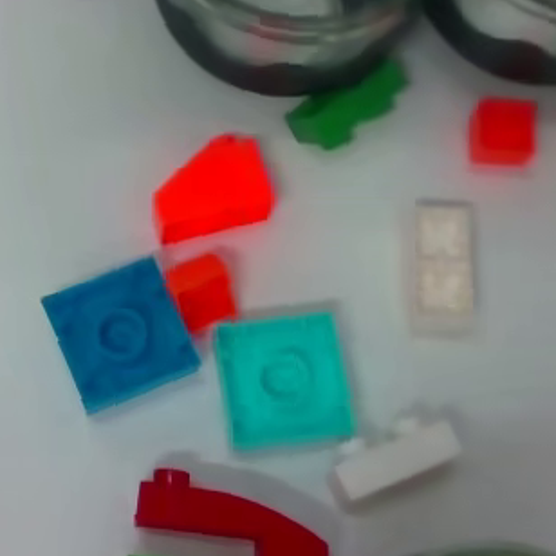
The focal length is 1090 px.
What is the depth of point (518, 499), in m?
0.289
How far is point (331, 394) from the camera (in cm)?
28.7
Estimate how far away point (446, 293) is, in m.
0.299
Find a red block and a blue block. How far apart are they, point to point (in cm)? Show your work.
Red block: at (222, 190), depth ≈ 29.6 cm
Blue block: at (123, 336), depth ≈ 28.5 cm
Difference in the image plane ≈ 4.7 cm
Depth difference = 29.6 - 28.5 = 1.1 cm
Straight-line distance = √(difference in the image plane² + depth difference²) = √(4.7² + 1.1²) = 4.8 cm
